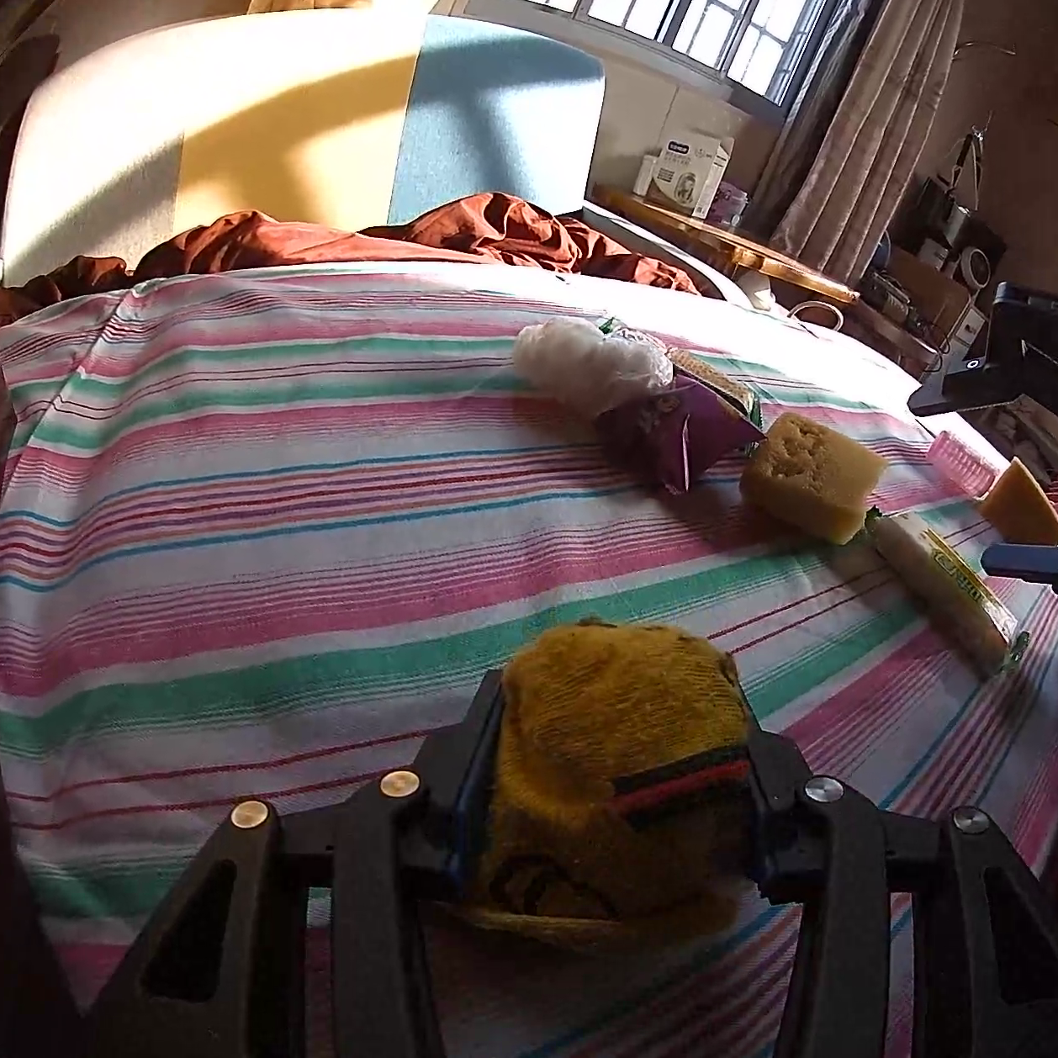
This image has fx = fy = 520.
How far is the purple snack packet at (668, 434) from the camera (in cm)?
22.6
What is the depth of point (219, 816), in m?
0.075
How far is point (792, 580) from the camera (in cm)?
19.9
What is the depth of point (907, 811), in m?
0.130
